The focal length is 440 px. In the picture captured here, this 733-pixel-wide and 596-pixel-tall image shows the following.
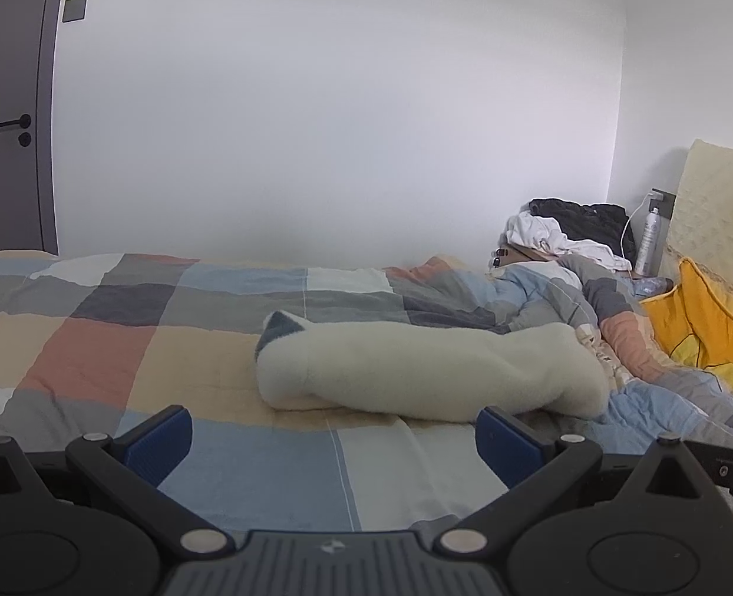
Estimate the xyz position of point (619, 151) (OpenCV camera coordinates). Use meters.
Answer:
(0.954, -0.549, 1.428)

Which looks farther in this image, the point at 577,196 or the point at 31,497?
the point at 577,196

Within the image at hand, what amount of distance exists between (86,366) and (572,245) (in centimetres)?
127.2

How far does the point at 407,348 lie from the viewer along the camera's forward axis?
1.773ft

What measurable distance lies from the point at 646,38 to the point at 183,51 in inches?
62.43

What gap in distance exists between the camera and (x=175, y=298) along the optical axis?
0.824 metres

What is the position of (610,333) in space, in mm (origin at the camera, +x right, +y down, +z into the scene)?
(478, 66, 786)

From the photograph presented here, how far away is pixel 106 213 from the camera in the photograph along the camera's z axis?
4.444 ft

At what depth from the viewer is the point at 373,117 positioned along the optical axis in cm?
136.6

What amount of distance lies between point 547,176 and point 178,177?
127.3cm

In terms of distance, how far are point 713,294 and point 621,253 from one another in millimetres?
559

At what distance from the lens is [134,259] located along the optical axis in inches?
38.89

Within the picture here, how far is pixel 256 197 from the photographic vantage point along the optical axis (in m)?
1.417

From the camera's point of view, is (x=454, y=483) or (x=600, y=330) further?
(x=600, y=330)

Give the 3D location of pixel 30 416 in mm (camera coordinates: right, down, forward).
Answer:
(-385, 136, 399)

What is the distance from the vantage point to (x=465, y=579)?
52 millimetres

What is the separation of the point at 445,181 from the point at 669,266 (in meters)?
0.779

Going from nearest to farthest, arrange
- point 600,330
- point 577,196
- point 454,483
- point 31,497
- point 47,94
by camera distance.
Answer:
point 31,497, point 454,483, point 600,330, point 47,94, point 577,196

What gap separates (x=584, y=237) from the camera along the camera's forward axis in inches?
52.13

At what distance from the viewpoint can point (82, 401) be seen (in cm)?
45.0

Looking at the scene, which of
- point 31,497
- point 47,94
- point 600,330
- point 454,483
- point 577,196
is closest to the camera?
point 31,497

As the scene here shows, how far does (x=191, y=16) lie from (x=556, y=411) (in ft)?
4.771

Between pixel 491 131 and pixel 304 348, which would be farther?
pixel 491 131
